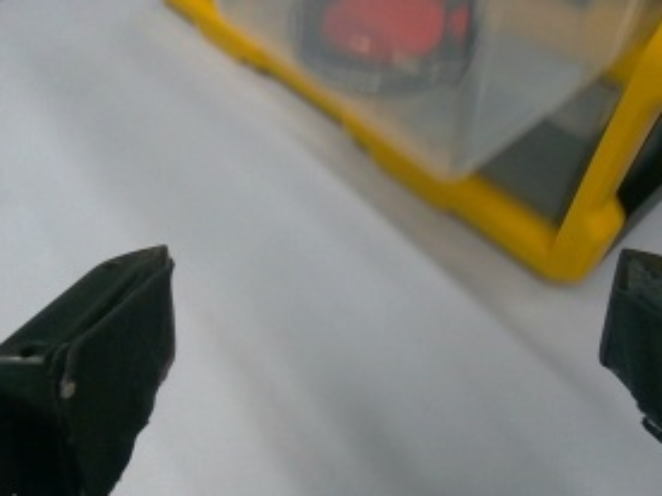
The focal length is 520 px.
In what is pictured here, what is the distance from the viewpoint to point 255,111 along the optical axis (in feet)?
1.106

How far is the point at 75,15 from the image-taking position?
0.425 metres

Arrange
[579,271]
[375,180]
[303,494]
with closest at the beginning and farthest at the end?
[303,494] < [579,271] < [375,180]

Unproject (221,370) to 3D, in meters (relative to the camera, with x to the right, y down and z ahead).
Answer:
(-0.048, 0.054, 0.231)

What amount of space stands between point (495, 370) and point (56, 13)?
1.435 ft

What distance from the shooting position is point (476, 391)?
0.715ft

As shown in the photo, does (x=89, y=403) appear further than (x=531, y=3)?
No

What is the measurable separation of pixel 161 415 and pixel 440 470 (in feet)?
0.380

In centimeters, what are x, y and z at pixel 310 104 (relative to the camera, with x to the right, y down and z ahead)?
(-1.3, -9.3, 33.8)

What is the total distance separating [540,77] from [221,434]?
0.175 m

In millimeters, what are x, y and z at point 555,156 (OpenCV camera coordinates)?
(89, -36, 205)

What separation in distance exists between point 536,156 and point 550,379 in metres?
0.094

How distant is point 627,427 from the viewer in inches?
8.08

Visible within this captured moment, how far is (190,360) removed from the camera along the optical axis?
9.24 inches

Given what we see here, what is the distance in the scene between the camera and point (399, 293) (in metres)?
0.250

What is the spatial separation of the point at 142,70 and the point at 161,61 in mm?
16

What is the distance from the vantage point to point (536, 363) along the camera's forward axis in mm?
224

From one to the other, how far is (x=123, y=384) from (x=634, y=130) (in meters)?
0.169

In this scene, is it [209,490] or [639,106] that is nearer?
[639,106]

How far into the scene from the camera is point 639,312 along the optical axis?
81 mm

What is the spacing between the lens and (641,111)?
6.33 inches

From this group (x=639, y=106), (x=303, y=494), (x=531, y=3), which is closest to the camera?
(x=531, y=3)

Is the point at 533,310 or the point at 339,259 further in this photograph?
the point at 339,259
